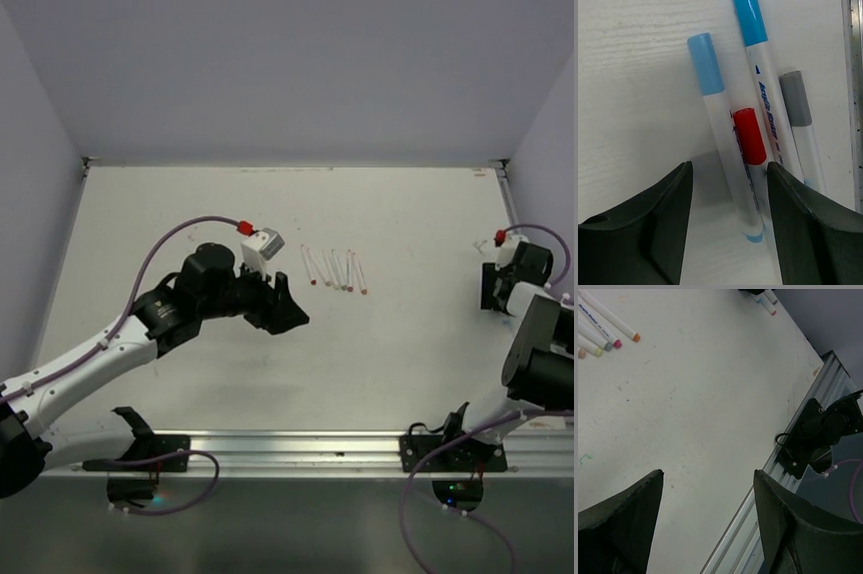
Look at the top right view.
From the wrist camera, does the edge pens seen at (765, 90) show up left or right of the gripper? Right.
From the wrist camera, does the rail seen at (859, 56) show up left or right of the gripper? Right.
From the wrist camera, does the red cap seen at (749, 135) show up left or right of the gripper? Right.
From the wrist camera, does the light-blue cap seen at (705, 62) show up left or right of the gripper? Left.
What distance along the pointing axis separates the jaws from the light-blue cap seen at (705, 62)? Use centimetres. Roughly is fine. 3 centimetres.
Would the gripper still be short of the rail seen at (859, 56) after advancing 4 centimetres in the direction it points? Yes.
